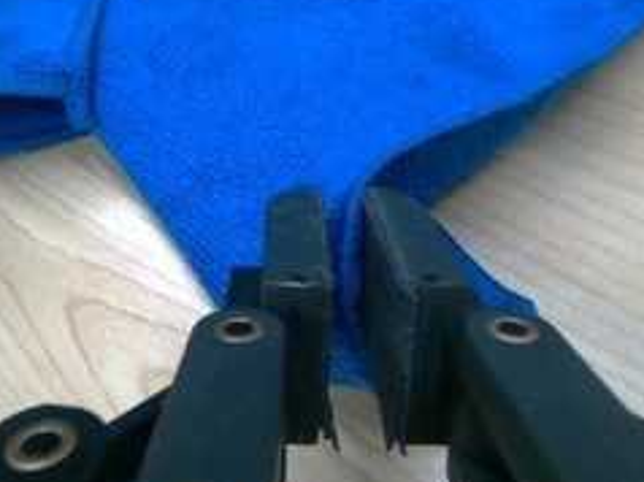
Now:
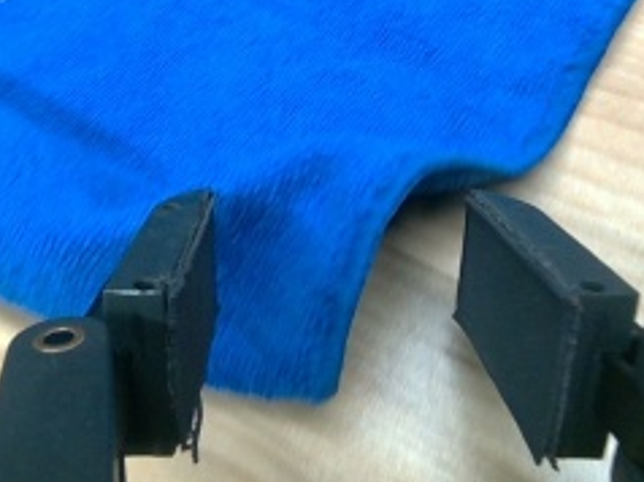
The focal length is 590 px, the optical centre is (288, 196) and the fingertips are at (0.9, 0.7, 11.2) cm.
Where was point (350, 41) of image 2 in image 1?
[424, 50]
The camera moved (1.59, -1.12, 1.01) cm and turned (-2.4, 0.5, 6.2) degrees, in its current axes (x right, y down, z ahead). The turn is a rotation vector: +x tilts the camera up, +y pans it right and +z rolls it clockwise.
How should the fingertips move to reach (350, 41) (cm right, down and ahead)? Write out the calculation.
In image 1: (424, 50)
Lens distortion: small
Corrected for the turn = (424, 50) rotated by (2.4, -0.5, -6.2) degrees = (402, 10)
Disparity in x = 402 - 350 = 52 px
Pixels from centre = 402 - 288 = 114 px
Depth = (focal length · move right - pixels from centre · move ahead) / disparity = (590 · 1.59 - 114 · 1.01) / 52 = (938.1 - 115.14) / 52 = 822.96 / 52 = 15.8 cm
Right of the camera = (x - centre x) · depth / focal length = (350 - 288) · 15.8 / 590 = 1.7 cm
Down from the camera = (y - centre y) · depth / focal length = (41 - 196) · 15.8 / 590 = -4.2 cm
From the fingertips = (right, down, depth) - fingertips = (1.7, -4.2, 15.8) - (0.9, 0.7, 11.2) = (0.8, -4.9, 4.6) cm
Would the fingertips close on that exact spot? no
